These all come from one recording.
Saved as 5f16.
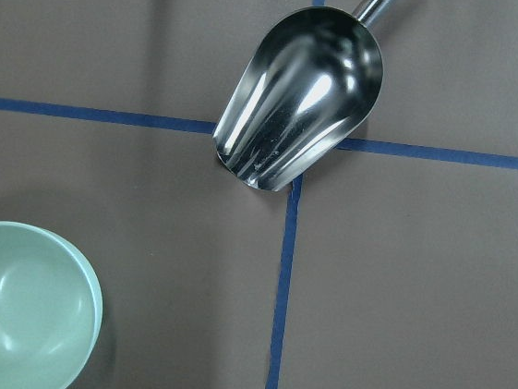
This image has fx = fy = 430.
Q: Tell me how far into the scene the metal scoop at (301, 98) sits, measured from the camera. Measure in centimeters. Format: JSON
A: {"result_cm": 33.1}
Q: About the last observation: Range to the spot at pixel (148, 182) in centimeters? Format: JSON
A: {"result_cm": 36.0}
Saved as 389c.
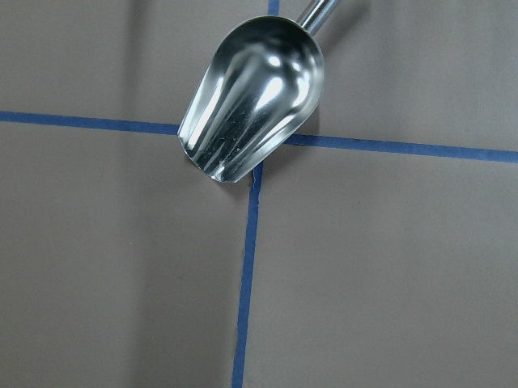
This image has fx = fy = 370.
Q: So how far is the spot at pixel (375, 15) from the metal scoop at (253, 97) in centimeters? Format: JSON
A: {"result_cm": 14.0}
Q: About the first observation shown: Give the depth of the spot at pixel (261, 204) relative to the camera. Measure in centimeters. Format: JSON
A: {"result_cm": 35.7}
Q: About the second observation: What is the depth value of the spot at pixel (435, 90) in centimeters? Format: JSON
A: {"result_cm": 34.0}
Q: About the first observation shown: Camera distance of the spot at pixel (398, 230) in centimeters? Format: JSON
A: {"result_cm": 35.3}
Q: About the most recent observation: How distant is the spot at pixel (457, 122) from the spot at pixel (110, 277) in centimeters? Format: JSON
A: {"result_cm": 35.1}
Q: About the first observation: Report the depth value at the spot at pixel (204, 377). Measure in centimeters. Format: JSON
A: {"result_cm": 36.0}
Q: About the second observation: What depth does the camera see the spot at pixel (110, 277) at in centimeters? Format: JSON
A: {"result_cm": 35.4}
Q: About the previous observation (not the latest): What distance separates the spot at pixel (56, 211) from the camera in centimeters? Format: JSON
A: {"result_cm": 36.4}
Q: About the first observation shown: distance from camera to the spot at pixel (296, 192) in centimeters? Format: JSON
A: {"result_cm": 35.6}
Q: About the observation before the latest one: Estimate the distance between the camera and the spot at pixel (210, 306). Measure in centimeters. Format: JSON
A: {"result_cm": 35.9}
